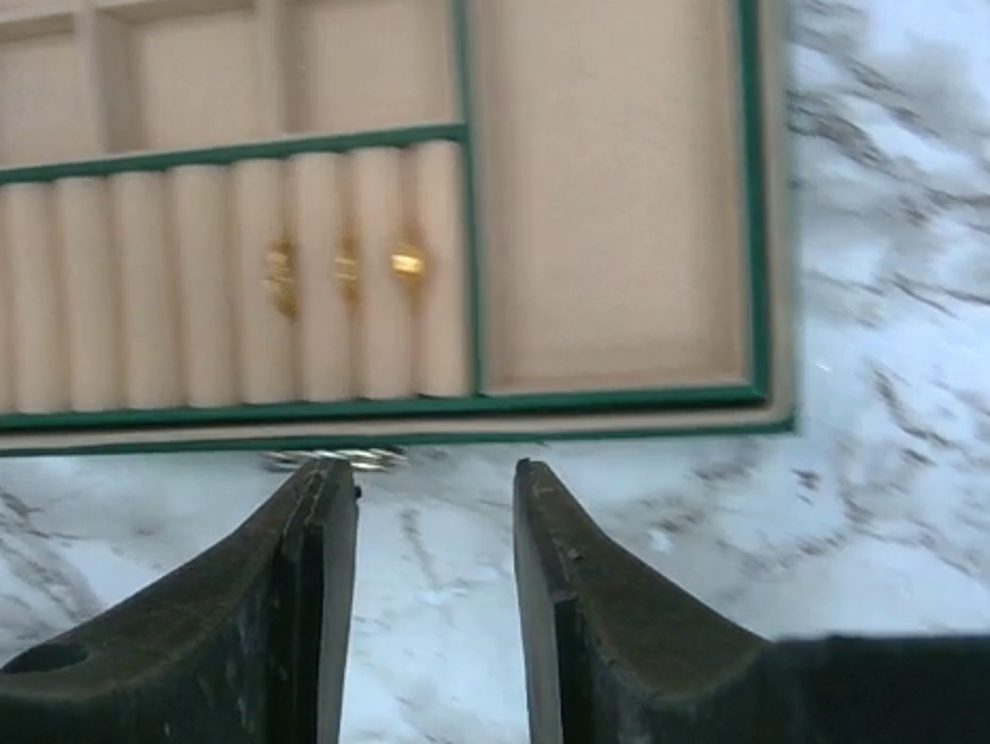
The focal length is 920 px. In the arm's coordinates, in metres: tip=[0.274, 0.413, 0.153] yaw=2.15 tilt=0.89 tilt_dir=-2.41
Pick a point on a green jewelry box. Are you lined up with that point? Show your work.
Green jewelry box: at (349, 188)
Where the gripper would land if lowered vertically: (500, 445)
Gap right in the image ≈ -0.039 m
Gap up in the image ≈ 0.063 m
Image right, in the arm's axes = (cos(yaw), sin(yaw)) = (cos(2.15), sin(2.15)) = (-0.547, 0.837)
Image up, in the arm's axes = (-sin(yaw), cos(yaw)) = (-0.837, -0.547)
Move = gap right × image right + gap up × image up = -0.039 × (-0.547, 0.837) + 0.063 × (-0.837, -0.547) = (-0.031, -0.067) m
Goal = tip + move = (0.274, 0.413) + (-0.031, -0.067) = (0.243, 0.346) m
Distance to move = √((-0.031)² + (-0.067)²) = 0.074 m
Lined up (within 0.02 m)? 0.074 ≥ 0.02, so no
